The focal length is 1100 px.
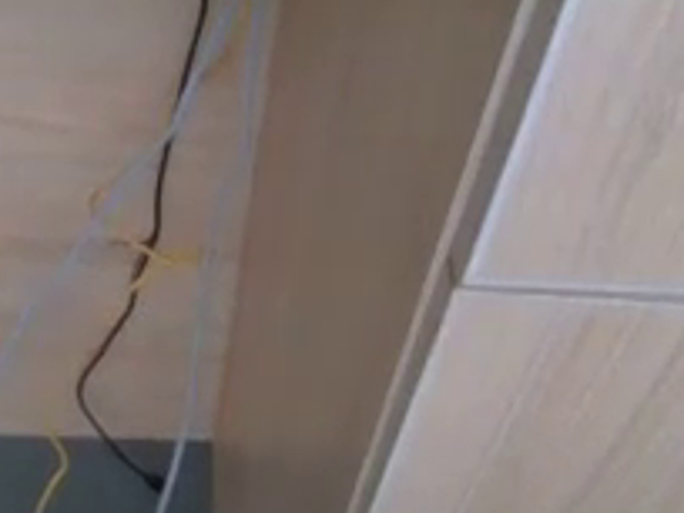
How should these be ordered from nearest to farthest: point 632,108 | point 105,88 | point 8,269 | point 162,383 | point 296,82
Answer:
point 632,108 → point 296,82 → point 105,88 → point 8,269 → point 162,383

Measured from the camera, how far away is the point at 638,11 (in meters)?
0.322

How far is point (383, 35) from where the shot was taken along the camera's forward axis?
1.699 feet

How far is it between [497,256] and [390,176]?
110 millimetres

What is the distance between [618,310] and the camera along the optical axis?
416mm

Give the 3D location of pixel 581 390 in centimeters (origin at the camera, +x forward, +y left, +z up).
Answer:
(45.1, -9.2, -5.3)

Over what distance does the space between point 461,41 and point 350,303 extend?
19.7 centimetres

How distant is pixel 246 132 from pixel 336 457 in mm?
432

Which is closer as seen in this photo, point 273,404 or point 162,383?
point 273,404

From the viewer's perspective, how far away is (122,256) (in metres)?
1.048

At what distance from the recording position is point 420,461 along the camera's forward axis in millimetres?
476

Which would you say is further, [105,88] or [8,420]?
[8,420]

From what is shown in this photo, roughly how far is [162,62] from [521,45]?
1.957 feet

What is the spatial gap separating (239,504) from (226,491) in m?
0.105

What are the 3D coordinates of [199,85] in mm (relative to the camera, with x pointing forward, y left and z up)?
(906, 119, 138)

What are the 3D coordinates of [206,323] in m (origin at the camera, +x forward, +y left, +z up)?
(1.118, 0.140, -0.069)

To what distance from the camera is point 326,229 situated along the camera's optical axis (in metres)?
0.637

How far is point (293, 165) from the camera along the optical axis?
2.475 ft

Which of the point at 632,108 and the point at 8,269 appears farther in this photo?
the point at 8,269

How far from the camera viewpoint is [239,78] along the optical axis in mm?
906

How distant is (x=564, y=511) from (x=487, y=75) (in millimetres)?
234

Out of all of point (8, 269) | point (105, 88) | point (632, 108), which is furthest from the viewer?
point (8, 269)

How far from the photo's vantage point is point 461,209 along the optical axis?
39.6 cm
